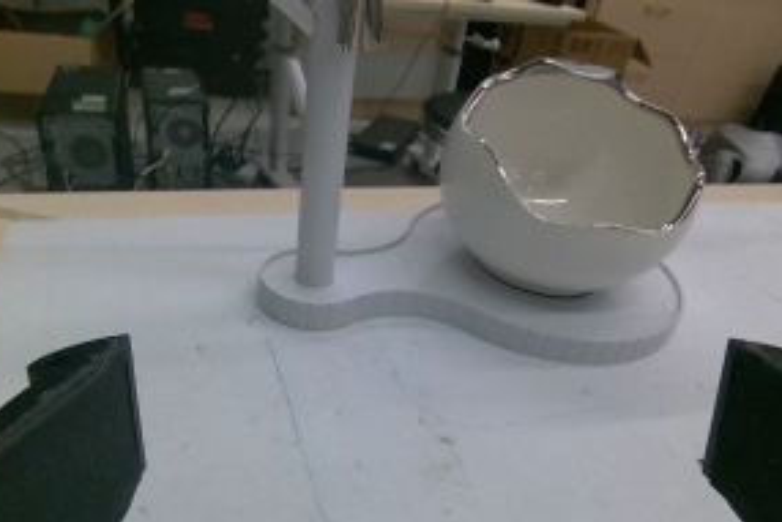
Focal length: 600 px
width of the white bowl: 128 mm
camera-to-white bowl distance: 370 mm
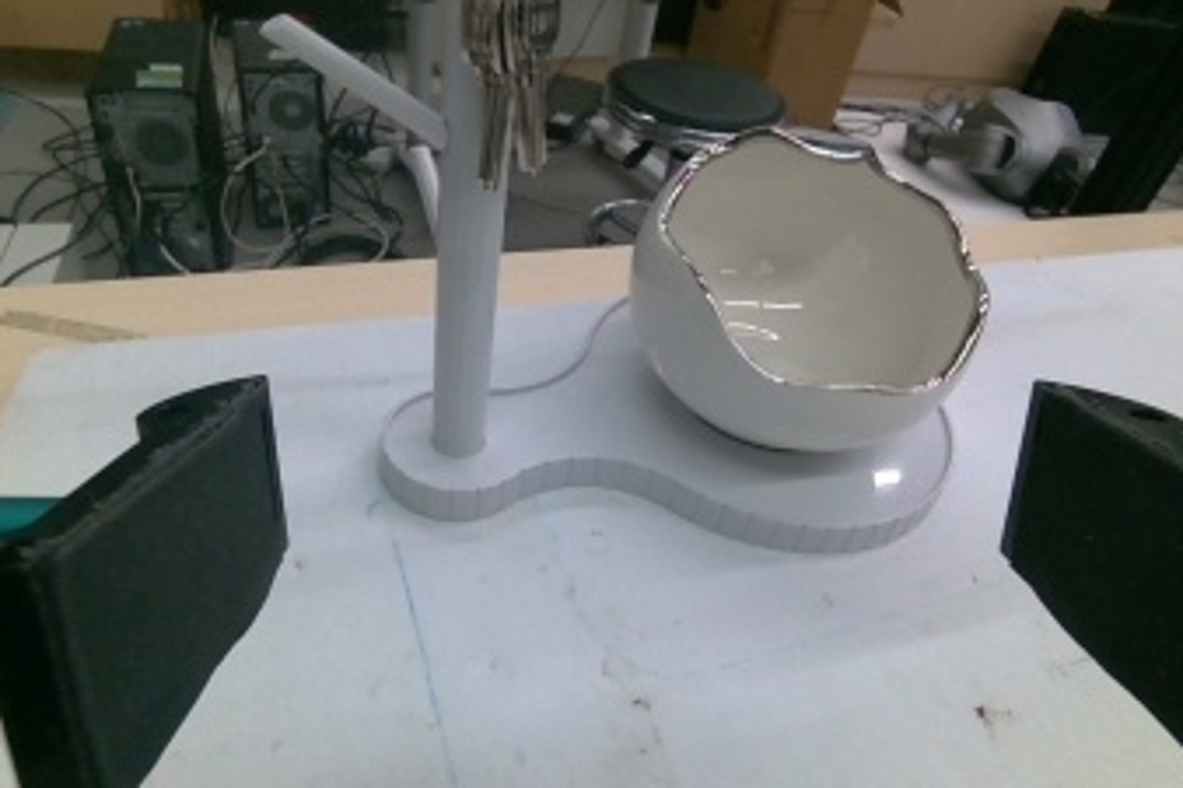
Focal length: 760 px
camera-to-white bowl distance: 353 mm
